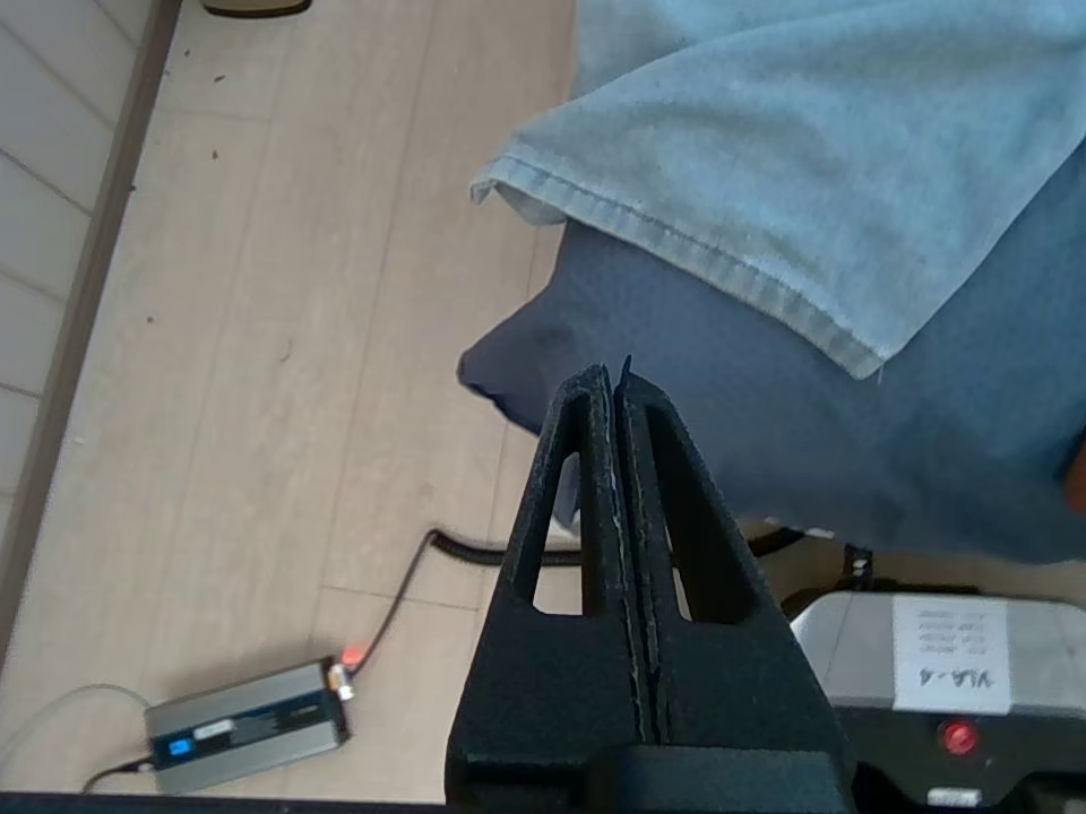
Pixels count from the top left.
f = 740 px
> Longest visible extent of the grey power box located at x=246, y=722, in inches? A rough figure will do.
10
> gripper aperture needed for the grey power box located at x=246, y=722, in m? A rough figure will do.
0.11
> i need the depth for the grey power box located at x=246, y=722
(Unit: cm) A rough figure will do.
93
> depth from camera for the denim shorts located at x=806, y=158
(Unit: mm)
352
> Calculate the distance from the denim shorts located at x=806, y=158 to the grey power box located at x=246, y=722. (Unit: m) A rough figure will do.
0.92
